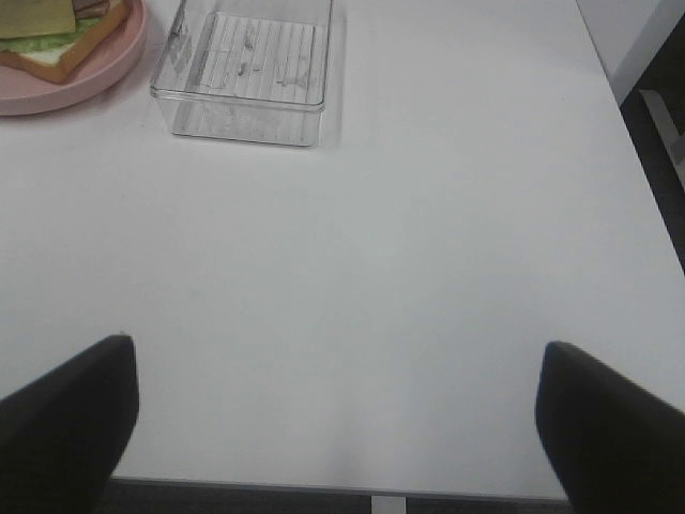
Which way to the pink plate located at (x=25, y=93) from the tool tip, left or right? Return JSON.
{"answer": "left"}

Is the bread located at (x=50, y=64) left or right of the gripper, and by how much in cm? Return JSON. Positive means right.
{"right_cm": -22.9}

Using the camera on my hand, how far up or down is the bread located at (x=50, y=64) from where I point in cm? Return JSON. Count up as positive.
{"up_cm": 4.7}

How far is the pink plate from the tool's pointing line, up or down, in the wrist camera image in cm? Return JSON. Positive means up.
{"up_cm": 2.4}

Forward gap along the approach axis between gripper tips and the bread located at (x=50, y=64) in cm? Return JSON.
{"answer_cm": 36.2}

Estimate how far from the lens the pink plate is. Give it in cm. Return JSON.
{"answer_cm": 44.4}

